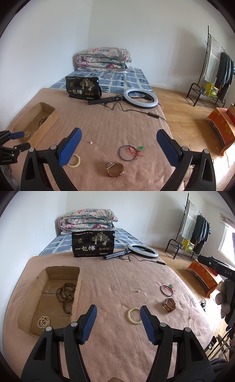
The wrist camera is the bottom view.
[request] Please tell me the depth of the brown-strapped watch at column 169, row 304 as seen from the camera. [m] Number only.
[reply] 0.314
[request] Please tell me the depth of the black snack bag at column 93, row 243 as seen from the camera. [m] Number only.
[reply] 0.449
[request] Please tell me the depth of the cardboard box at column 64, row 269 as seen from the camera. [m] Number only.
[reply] 0.302
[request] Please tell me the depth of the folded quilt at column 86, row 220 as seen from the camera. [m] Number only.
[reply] 0.856
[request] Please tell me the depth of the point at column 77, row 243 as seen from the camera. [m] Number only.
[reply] 0.421
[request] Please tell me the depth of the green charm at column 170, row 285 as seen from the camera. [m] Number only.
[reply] 0.412
